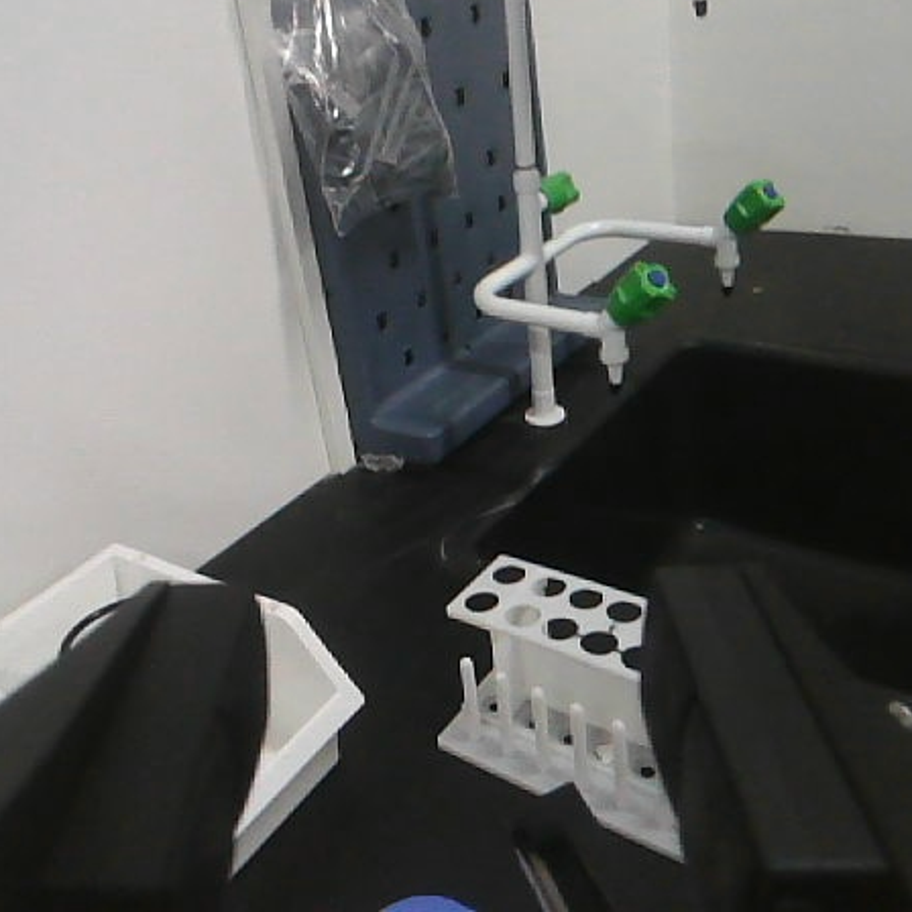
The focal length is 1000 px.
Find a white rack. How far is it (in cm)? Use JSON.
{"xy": [554, 672], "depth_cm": 64.6}
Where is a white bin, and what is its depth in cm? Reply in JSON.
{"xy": [304, 699], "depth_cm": 68.6}
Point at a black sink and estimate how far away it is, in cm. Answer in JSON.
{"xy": [841, 467], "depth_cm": 115.4}
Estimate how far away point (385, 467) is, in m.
1.039
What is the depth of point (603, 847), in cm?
61.2
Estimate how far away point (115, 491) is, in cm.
84.1
